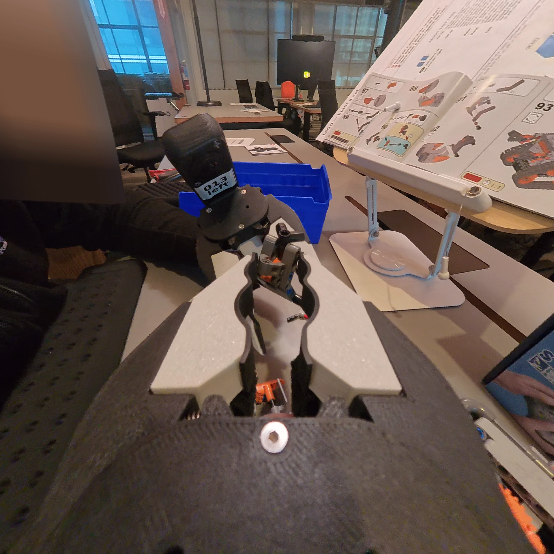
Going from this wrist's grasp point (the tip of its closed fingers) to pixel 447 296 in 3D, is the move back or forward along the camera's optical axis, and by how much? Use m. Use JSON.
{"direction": "forward", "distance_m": 0.213}

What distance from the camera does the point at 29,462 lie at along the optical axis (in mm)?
193

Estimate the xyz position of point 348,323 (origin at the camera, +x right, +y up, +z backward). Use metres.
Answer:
(0.026, -0.017, -0.084)

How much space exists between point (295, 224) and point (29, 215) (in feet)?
1.18

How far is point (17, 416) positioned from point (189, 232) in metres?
0.27

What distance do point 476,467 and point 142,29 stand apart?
22.447 ft

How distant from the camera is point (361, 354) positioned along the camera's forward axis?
2.85 inches

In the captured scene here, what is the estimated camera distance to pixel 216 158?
184mm

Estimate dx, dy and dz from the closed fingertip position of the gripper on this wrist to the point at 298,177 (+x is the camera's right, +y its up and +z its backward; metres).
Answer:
(0.054, 0.236, -0.435)

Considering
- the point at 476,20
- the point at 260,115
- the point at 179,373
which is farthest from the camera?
the point at 260,115

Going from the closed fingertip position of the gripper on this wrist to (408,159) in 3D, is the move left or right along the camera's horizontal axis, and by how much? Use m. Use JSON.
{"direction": "right", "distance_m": 0.171}

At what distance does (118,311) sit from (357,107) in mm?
506

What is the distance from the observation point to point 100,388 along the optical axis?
24.4 cm

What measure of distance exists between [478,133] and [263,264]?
11.91 inches

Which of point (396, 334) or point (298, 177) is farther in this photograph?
point (298, 177)

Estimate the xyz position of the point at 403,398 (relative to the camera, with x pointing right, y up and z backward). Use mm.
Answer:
(33, -32, -61)

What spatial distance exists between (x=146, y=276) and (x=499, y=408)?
507 mm

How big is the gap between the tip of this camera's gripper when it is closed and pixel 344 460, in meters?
0.12

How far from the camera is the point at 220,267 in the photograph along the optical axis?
21.5cm

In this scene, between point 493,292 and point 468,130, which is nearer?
point 468,130

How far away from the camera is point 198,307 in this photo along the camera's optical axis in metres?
0.09

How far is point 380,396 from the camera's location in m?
0.06

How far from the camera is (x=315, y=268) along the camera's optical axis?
0.377 ft

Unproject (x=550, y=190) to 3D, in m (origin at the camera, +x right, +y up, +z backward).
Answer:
(0.247, 0.078, -0.210)

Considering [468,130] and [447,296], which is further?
[447,296]

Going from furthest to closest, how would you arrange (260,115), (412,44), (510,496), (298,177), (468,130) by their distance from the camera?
1. (260,115)
2. (298,177)
3. (412,44)
4. (468,130)
5. (510,496)

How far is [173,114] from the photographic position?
4.00 meters
